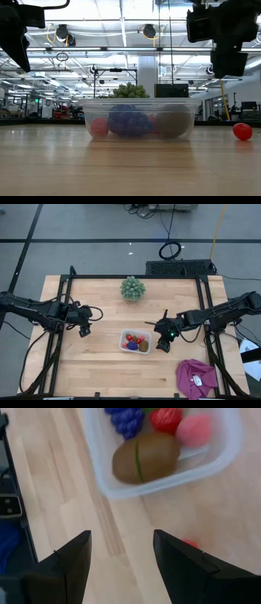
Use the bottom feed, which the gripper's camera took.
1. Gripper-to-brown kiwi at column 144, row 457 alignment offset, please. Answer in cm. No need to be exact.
Shift it 3 centimeters to the right and 4 centimeters up.
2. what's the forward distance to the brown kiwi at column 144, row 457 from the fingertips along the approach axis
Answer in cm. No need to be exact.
7 centimeters forward.
